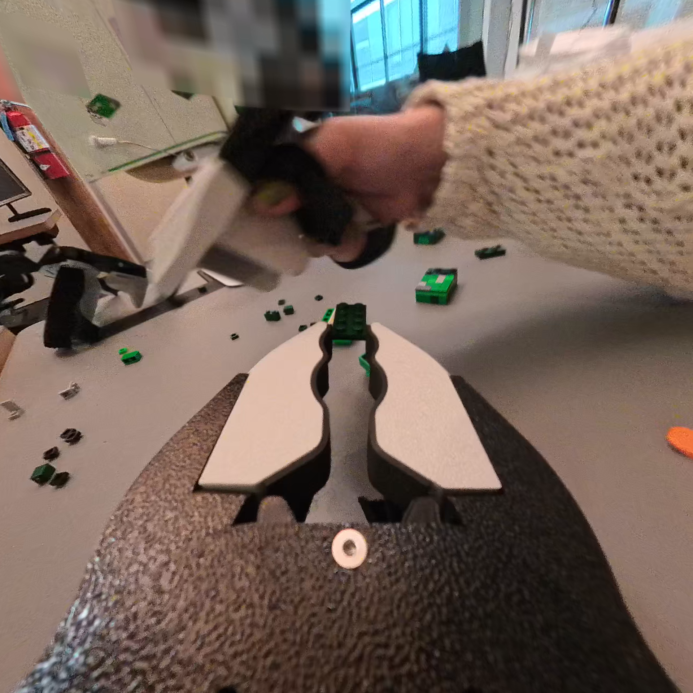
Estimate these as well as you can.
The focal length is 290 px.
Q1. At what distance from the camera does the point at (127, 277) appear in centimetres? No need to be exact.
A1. 41

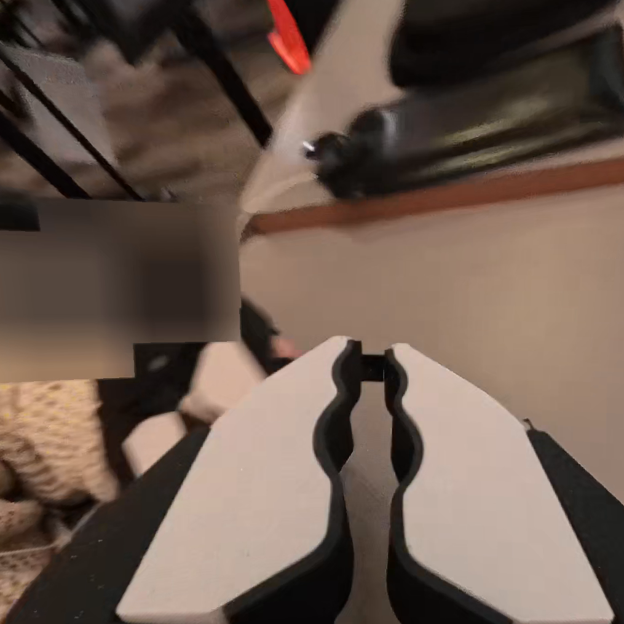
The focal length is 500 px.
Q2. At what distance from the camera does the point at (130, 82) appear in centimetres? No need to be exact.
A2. 347

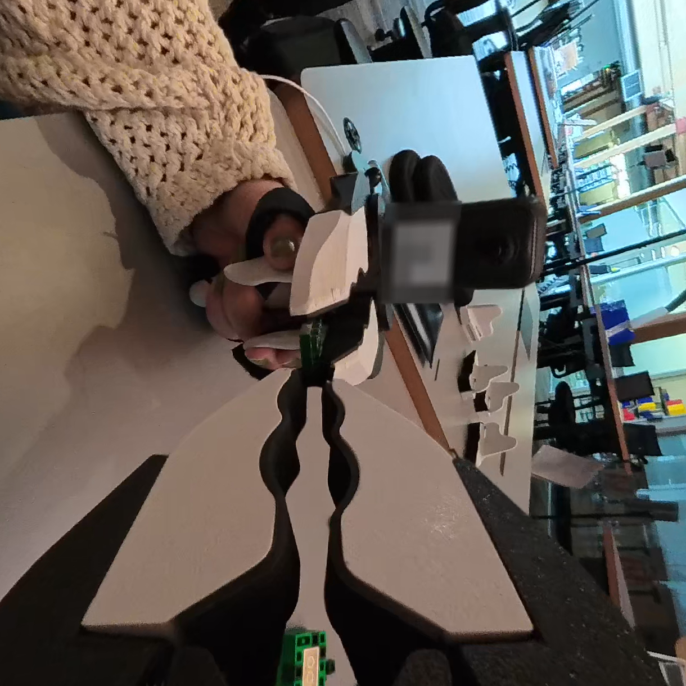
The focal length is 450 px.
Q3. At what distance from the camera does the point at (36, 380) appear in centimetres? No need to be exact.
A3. 18

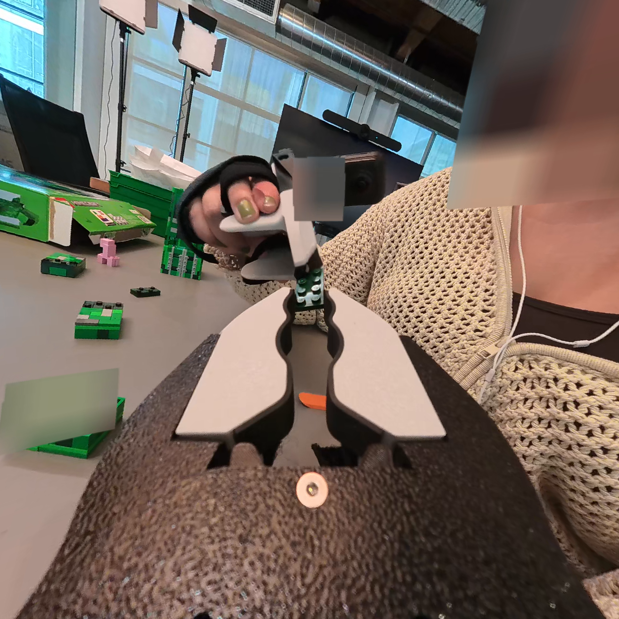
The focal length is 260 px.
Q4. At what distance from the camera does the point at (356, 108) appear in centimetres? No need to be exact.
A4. 376

